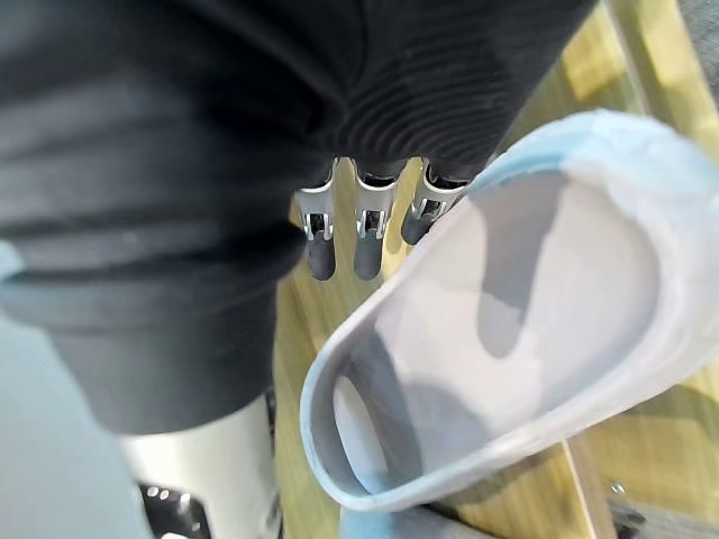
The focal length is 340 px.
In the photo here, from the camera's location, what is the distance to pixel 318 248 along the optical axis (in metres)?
0.150

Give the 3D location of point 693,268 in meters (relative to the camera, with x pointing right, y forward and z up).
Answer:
(0.079, 0.076, 0.003)

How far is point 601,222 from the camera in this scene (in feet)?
0.388

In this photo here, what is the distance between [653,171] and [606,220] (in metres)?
0.036

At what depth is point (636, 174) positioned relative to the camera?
0.278 feet

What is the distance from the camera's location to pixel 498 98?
66mm

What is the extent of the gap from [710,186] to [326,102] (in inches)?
3.51

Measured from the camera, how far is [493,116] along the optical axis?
0.071 m

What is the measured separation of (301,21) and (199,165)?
21 mm

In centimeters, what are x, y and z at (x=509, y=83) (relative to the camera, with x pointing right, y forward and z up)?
(2.9, 6.2, 3.7)

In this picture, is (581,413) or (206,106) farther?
(581,413)

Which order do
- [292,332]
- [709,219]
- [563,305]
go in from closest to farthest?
[709,219] → [563,305] → [292,332]

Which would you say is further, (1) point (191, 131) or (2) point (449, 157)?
(2) point (449, 157)

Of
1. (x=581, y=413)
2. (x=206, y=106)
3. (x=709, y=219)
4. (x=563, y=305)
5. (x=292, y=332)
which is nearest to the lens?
(x=206, y=106)

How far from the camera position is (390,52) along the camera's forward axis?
0.161 feet

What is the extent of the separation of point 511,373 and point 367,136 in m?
0.128

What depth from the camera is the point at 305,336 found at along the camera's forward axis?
0.986 ft

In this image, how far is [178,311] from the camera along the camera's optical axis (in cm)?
4.8

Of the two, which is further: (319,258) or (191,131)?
(319,258)

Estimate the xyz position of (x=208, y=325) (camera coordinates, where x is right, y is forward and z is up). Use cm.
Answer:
(-2.2, 5.2, -0.7)

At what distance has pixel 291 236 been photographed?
60 millimetres

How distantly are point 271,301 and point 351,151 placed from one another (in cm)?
3.6

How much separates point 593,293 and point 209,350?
13.8cm
